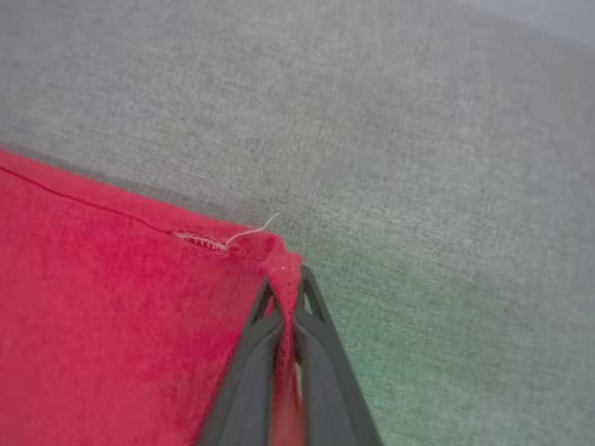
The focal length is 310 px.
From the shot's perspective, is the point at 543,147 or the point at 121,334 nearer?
the point at 121,334

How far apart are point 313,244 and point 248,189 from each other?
39 millimetres

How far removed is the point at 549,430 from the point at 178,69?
0.242 m

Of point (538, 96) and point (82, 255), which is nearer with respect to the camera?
point (82, 255)

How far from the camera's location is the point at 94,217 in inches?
4.88

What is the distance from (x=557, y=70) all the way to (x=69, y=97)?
271mm

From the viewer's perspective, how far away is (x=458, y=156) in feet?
0.514

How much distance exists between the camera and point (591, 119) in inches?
6.87

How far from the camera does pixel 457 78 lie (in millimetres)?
170

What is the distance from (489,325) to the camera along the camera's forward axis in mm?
139

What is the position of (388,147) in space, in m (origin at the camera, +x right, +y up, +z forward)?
(0.045, 0.037, 0.153)

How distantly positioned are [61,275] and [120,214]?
0.033m

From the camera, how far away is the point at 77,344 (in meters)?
0.110

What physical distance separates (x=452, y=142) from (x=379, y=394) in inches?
4.93

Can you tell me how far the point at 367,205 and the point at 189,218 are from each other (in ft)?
0.264

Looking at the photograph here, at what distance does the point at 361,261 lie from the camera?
0.453 ft

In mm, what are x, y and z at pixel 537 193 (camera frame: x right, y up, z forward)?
(120, 15, 157)

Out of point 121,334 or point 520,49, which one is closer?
point 121,334

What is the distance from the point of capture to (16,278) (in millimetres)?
116

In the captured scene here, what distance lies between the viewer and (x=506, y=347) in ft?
0.451

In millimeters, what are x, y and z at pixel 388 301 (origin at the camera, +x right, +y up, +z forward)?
(40, -35, 136)
